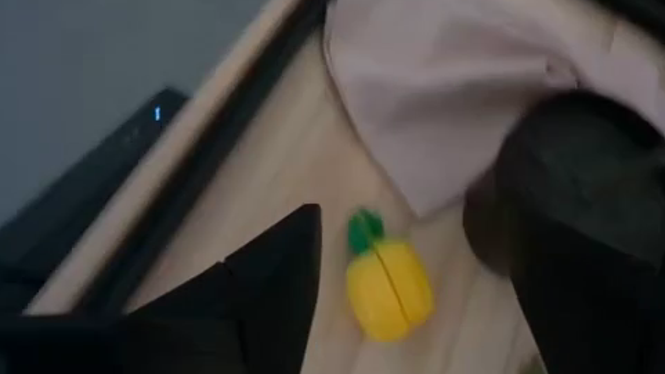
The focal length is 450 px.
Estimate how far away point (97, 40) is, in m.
1.181
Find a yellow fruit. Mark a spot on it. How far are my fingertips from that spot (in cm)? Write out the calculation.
Where the fingertips would meet: pixel (415, 231), depth ≈ 11.0 cm
Yellow fruit: pixel (387, 284), depth ≈ 24.5 cm
Ahead = object depth - fingertip depth = 24.5 - 11.0 = 13.5 cm
Right of the fingertips ≈ -0.2 cm
Down from the fingertips ≈ 5.3 cm
Total distance = sqrt(ahead^2 + right^2 + down^2) = sqrt(13.5^2 + (-0.2)^2 + 5.3^2) = 14.5 cm
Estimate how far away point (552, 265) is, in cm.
8.3
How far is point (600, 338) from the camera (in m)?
0.069
